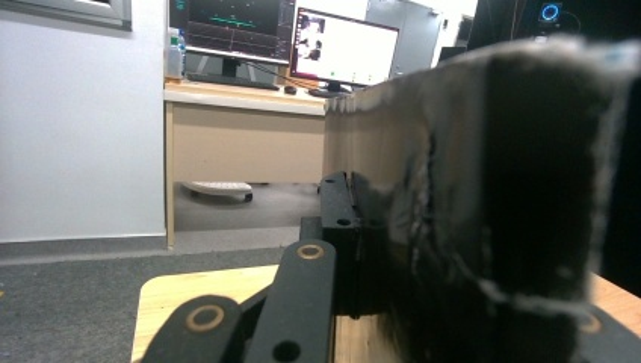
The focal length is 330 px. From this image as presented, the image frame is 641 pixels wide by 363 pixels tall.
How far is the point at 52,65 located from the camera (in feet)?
3.78

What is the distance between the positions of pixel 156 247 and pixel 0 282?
0.52 meters

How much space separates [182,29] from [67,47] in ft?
1.93

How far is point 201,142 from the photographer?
143.8 cm

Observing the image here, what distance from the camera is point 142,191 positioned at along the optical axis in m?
1.41

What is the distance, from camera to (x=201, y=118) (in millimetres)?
1401

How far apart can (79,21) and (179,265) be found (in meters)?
0.99

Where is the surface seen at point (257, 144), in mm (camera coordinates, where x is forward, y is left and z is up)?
(1526, 294, 173)

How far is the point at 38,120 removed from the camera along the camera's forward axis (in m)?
1.19

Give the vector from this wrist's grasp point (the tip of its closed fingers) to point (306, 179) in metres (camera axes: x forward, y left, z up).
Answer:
(1.570, 0.086, 0.020)

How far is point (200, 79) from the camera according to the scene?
156.9 centimetres

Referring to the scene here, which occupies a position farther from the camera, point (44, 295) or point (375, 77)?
point (375, 77)

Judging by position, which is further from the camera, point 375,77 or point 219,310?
point 375,77

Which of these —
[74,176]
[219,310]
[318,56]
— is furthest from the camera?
[318,56]

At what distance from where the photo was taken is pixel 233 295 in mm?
430

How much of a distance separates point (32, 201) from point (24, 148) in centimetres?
21.5

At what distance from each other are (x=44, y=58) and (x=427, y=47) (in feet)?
9.10

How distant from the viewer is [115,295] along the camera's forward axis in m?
1.20

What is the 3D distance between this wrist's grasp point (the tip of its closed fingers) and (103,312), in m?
1.34

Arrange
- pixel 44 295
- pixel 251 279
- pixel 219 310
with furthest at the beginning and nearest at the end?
1. pixel 44 295
2. pixel 251 279
3. pixel 219 310

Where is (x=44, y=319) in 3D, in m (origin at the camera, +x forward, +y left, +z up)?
(1.058, 0.898, -0.449)

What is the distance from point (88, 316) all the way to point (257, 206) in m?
1.08

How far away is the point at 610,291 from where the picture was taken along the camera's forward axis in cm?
59.0

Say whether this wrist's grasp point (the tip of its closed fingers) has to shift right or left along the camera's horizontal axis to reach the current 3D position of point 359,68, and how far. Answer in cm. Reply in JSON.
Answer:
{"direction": "right", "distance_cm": 21.1}

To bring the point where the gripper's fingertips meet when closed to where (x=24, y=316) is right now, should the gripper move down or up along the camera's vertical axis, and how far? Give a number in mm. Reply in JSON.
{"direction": "down", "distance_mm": 432}

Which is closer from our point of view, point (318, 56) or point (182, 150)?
point (182, 150)

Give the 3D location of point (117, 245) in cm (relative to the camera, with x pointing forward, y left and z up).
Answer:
(143.3, 89.7, -28.2)
